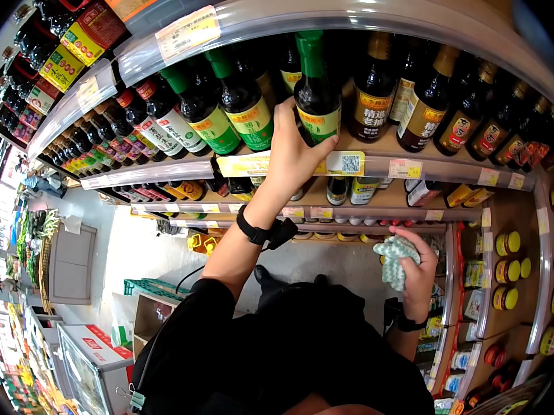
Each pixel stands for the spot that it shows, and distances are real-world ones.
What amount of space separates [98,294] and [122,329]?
172.5 cm

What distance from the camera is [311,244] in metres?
1.579

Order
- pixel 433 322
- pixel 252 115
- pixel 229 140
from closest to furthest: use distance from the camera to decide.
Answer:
1. pixel 252 115
2. pixel 229 140
3. pixel 433 322

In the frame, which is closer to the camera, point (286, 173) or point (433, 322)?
point (286, 173)

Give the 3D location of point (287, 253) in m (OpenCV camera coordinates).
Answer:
(0.081, 0.344, 1.590)

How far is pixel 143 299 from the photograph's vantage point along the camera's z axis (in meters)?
1.024

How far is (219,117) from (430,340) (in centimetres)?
166.3

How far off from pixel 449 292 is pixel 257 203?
41.84 inches

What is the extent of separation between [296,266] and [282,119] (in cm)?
141.1

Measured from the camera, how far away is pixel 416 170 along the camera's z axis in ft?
1.166

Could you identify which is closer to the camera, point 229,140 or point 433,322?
point 229,140

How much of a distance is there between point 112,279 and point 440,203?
2.972 metres

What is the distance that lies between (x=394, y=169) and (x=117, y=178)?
0.761 m

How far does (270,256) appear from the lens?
1.607 metres

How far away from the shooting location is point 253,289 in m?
1.550

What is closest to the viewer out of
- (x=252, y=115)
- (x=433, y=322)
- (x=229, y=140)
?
(x=252, y=115)

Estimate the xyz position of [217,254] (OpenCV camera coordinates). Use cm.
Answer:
(-11.6, 9.2, 39.8)

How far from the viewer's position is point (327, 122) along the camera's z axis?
28.0 cm

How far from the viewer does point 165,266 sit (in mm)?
1785

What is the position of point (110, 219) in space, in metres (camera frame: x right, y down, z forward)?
(-2.244, 0.146, 2.242)

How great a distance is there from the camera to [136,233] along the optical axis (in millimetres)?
1977

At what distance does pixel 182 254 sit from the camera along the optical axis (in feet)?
5.944

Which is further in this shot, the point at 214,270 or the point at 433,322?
the point at 433,322
